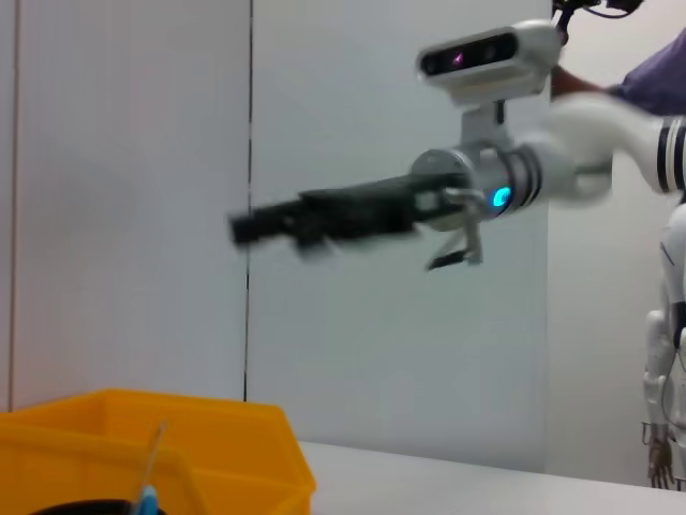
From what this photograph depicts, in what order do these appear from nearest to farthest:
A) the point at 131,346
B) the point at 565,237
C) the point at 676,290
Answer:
the point at 131,346, the point at 676,290, the point at 565,237

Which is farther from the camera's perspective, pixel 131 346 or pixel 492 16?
pixel 492 16

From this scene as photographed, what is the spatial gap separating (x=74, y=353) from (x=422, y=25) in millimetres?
578

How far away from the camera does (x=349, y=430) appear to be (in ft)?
2.87

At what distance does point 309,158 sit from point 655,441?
1.77 metres

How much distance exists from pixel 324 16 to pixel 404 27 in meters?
0.11

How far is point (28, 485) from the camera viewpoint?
1.585 feet

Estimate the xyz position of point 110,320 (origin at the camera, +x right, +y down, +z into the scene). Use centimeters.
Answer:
(-22.3, 5.9, 65.1)

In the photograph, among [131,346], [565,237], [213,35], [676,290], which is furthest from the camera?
[565,237]

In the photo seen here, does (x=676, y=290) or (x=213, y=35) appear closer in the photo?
(x=213, y=35)

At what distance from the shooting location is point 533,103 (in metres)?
0.82

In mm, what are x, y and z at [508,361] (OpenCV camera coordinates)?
(215, 126, 817)

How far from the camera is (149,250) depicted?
70.6 cm

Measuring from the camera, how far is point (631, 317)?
218.8cm

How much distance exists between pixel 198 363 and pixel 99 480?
13.71 inches

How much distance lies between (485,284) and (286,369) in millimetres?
293

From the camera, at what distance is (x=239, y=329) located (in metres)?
0.90

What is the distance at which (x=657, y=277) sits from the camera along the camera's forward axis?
7.110 feet

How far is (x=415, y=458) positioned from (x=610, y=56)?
1970 mm

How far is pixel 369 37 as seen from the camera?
86.6 centimetres

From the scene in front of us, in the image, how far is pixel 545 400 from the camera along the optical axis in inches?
31.72

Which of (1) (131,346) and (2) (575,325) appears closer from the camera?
(1) (131,346)

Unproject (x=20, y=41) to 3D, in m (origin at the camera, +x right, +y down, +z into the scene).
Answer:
(-0.258, -0.179, 0.540)
